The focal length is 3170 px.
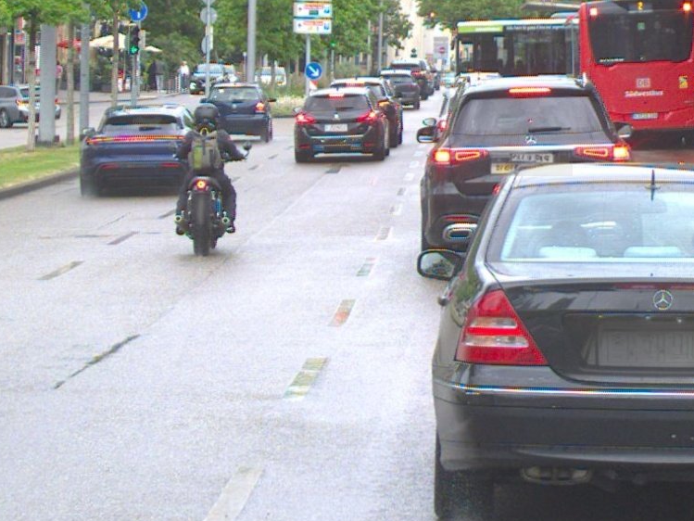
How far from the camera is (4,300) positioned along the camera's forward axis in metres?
25.6

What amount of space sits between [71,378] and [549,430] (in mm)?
7704

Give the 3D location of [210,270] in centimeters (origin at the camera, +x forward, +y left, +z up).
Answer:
(2909, 125, -9)

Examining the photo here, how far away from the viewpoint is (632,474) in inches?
438

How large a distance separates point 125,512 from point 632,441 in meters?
2.33

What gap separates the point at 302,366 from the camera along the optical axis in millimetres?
19005

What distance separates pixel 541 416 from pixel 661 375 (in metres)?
0.44

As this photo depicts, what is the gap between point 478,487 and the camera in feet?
38.3

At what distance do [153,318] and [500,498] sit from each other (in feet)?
38.7

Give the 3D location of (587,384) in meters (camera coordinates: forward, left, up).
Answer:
(11.11, -0.84, -0.43)

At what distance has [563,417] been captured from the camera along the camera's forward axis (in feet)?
36.5

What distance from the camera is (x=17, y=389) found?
59.2 feet

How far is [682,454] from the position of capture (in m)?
11.0

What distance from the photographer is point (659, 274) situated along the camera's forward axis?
11.2 metres

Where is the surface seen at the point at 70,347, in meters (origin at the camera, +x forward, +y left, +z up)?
(20.59, 1.79, -0.56)

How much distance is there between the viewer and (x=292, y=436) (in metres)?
15.0

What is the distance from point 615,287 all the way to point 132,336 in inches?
418
